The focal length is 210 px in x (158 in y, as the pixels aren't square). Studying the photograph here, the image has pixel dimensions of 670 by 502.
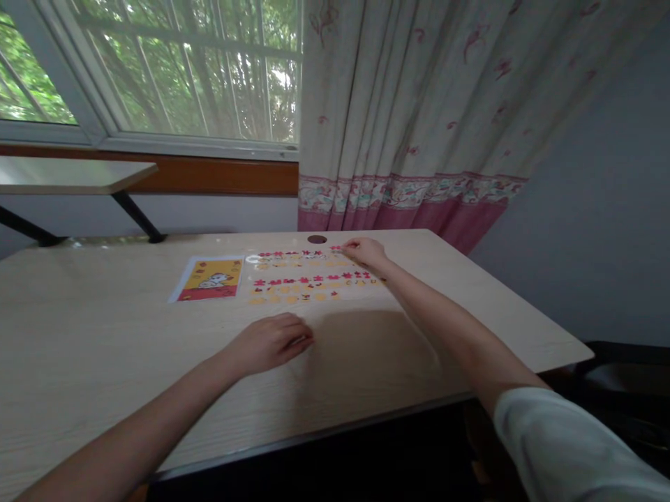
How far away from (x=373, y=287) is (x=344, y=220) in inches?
15.44

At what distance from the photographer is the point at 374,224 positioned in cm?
84.1

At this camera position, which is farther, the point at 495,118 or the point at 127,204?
the point at 495,118

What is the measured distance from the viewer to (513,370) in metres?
0.22

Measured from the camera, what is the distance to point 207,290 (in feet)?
1.33

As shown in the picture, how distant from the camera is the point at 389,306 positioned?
15.58 inches

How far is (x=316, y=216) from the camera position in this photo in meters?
0.76

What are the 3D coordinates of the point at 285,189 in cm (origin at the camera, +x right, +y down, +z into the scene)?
(-17.8, -30.1, 77.9)

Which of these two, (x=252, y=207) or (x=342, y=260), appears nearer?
(x=342, y=260)

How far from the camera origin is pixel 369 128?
21.64 inches

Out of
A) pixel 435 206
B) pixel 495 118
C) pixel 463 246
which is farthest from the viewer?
pixel 463 246

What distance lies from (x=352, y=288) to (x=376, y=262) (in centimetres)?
8.6

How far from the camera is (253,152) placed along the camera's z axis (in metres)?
0.69

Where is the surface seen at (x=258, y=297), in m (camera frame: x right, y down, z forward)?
(-0.138, 0.114, 0.398)

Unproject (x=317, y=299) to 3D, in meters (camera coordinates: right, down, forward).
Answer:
(-0.031, 0.119, 0.404)

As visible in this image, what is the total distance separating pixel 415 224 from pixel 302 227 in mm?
516

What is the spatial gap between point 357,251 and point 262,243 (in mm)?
258

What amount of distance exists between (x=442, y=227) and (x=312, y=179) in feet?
2.22

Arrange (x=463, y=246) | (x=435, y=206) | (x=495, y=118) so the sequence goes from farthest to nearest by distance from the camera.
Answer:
1. (x=463, y=246)
2. (x=435, y=206)
3. (x=495, y=118)

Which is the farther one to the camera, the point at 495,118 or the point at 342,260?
the point at 495,118

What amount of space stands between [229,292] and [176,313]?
0.09m

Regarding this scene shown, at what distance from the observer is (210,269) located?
454mm

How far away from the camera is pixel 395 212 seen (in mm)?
830
